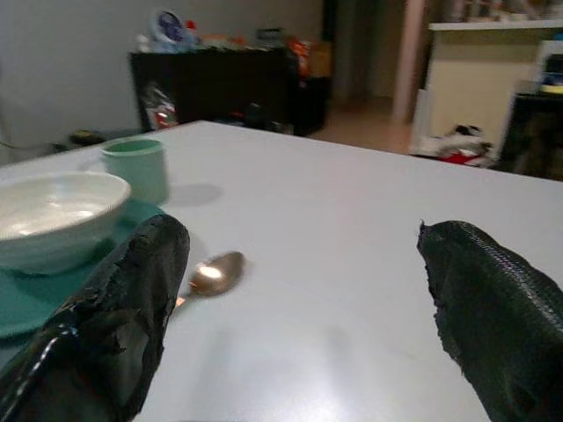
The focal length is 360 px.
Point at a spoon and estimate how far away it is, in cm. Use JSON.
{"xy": [215, 276], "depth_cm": 30.9}
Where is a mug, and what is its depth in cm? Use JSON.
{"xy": [135, 160], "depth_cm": 42.9}
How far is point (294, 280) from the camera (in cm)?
33.2
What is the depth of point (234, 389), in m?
0.235
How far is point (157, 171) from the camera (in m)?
0.459
